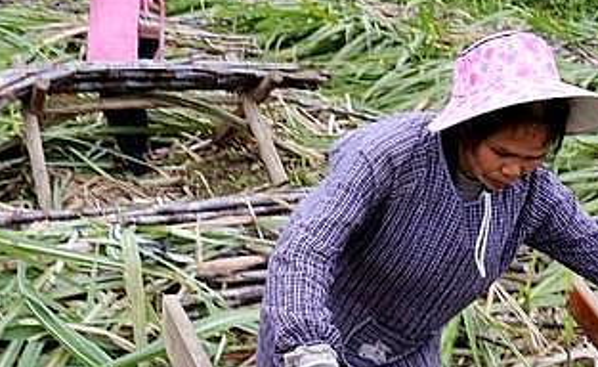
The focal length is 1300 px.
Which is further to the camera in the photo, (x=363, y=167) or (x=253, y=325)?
(x=253, y=325)

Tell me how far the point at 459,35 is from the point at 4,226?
214 cm

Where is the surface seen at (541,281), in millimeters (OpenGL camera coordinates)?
(438, -177, -2337)

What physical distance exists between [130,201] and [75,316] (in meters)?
0.97

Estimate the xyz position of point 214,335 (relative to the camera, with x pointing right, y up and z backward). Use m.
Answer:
(-0.13, -0.24, -2.09)

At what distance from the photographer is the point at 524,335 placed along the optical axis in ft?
7.19

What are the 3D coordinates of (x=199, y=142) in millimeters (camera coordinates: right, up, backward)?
(-266, 110, -3521)

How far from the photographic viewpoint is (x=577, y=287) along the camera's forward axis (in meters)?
1.69

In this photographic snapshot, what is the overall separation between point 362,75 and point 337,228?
8.29 ft

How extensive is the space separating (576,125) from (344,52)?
108 inches

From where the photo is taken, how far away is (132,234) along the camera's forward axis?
2310 millimetres

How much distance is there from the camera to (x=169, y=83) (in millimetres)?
3192

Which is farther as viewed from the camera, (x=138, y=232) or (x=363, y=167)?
(x=138, y=232)

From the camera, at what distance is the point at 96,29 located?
363 cm

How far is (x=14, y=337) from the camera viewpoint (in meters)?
1.95

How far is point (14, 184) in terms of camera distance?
10.3 feet

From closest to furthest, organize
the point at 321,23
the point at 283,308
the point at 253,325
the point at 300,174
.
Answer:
the point at 283,308 → the point at 253,325 → the point at 300,174 → the point at 321,23

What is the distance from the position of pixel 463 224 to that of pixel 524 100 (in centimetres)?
20

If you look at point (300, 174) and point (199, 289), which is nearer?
point (199, 289)

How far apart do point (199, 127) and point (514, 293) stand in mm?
1411

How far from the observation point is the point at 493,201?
4.87 feet

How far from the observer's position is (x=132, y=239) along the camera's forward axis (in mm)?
2257

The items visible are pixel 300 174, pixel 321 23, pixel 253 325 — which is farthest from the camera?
pixel 321 23
